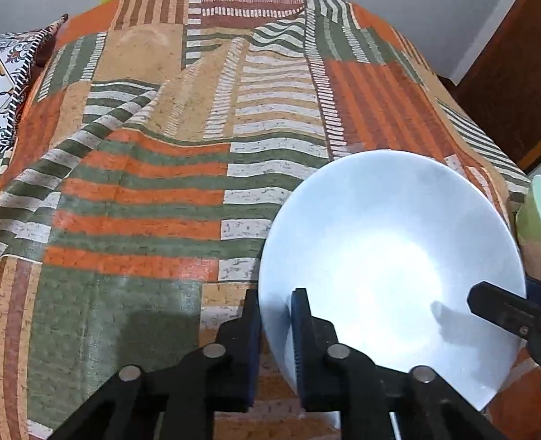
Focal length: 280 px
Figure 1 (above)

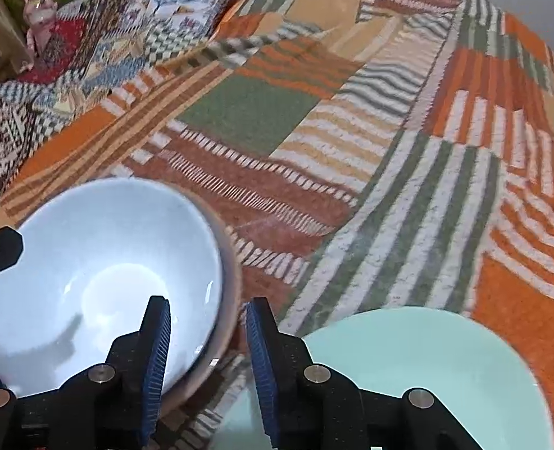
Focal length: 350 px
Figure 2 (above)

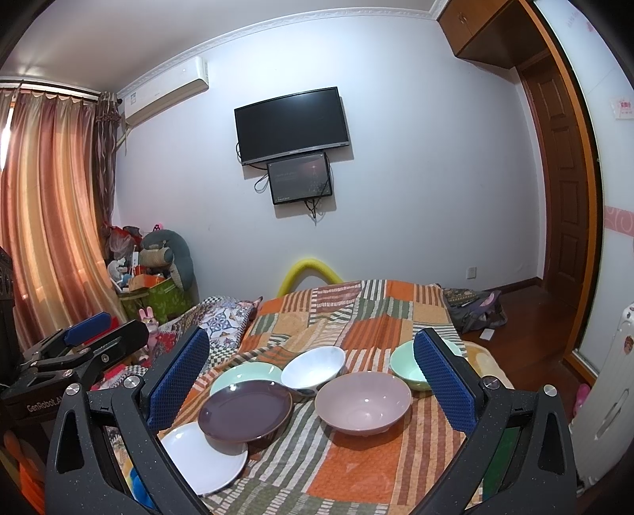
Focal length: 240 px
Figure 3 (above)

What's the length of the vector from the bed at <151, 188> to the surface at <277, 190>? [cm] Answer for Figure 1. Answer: 8 cm
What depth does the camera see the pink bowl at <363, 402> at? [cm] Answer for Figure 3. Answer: 38 cm
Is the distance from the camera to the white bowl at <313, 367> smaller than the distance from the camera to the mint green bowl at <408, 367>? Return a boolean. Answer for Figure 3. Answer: False
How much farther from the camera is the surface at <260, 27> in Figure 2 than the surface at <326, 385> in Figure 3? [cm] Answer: 9 cm
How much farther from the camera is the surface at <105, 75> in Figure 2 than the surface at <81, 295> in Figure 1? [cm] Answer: 39 cm
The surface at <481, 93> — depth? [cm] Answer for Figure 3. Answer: 123 cm
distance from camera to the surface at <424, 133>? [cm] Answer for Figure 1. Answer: 23 cm
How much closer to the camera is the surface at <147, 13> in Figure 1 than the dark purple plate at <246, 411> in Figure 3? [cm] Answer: 10 cm
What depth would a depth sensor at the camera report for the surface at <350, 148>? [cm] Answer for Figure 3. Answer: 148 cm
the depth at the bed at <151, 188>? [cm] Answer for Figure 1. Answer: 17 cm
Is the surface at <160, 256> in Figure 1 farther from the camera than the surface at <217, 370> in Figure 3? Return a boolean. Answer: False
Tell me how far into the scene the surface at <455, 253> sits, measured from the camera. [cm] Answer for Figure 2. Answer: 20 cm
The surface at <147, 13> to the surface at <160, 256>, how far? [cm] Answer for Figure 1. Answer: 40 cm
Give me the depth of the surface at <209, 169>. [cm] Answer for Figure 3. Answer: 160 cm
